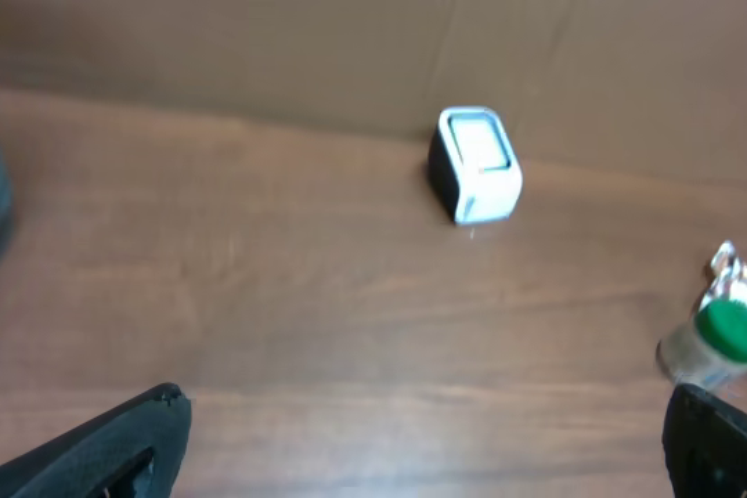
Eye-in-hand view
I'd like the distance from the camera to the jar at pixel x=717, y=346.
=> Looking through the camera, the jar at pixel x=717, y=346 is about 424mm away.
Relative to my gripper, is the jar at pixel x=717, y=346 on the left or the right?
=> For alignment with the jar at pixel x=717, y=346, the direction of travel is right.
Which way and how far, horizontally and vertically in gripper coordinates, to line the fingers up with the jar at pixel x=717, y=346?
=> The sideways and vertical offset from the gripper's axis to the jar at pixel x=717, y=346 is 283mm to the right and 196mm down.
